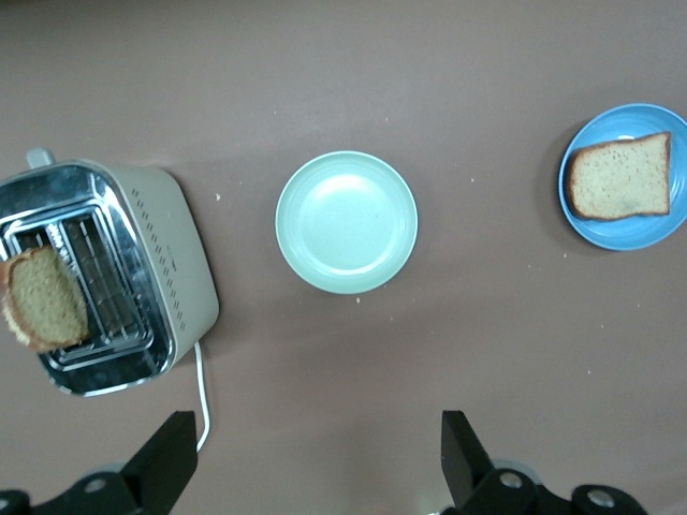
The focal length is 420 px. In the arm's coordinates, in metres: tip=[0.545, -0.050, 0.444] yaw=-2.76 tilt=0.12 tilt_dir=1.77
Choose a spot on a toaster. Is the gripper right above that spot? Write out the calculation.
Toaster: pixel (118, 224)
Where the gripper would land: (346, 242)
Error right in the image ≈ -0.229 m
Error up in the image ≈ 0.050 m
Image right, in the arm's axes = (cos(yaw), sin(yaw)) = (cos(-2.76), sin(-2.76)) = (-0.928, -0.372)
Image up, in the arm's axes = (-sin(yaw), cos(yaw)) = (0.372, -0.928)
Move = error right × image right + error up × image up = -0.229 × (-0.928, -0.372) + 0.050 × (0.372, -0.928) = (0.231, 0.039) m
Goal = tip + move = (0.545, -0.050) + (0.231, 0.039) = (0.776, -0.011) m
Length of the move = √(0.231² + 0.039²) = 0.234 m
Lined up (within 0.02 m)? 0.234 ≥ 0.02, so no
